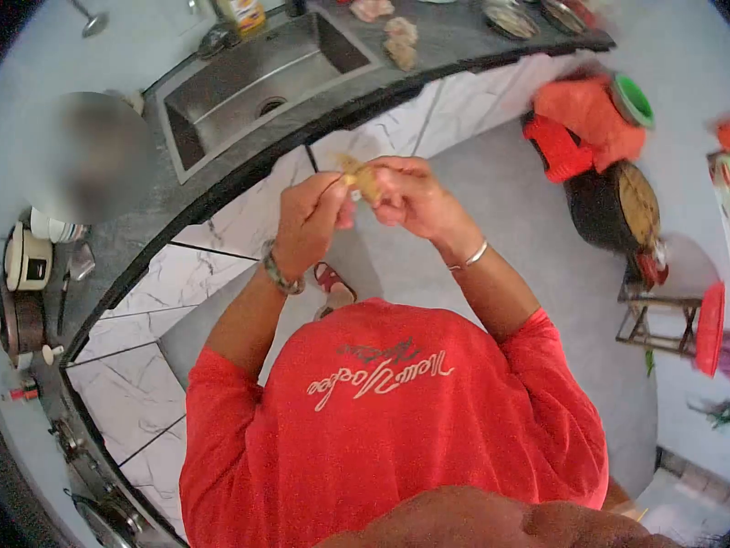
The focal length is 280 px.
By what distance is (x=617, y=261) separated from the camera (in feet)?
4.222

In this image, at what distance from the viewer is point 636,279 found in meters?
1.217

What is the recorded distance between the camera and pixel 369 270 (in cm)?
138.2

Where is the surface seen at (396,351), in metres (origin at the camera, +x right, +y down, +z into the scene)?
(0.033, 0.082, 0.289)

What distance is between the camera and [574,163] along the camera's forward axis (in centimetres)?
116.6

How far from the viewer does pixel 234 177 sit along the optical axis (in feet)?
1.838

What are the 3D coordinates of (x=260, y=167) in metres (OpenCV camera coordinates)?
(-0.236, -0.240, 0.573)

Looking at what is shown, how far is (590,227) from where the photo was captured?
130.2 cm

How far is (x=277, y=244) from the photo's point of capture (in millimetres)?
288

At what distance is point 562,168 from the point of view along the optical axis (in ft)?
4.084

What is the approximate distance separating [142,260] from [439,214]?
2.252 ft

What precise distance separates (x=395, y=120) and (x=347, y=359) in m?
0.669

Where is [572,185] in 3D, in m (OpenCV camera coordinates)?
(1.216, -0.531, 1.272)

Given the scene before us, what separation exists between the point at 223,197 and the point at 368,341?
0.491 m

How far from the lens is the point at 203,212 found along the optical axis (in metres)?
0.572

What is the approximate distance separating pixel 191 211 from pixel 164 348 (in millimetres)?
1251
